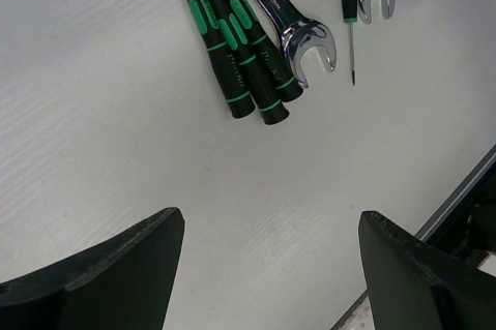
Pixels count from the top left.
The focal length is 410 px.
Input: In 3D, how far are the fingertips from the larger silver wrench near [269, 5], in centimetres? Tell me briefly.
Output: Right now, the larger silver wrench near [269, 5] is 17.6 cm from the gripper tips.
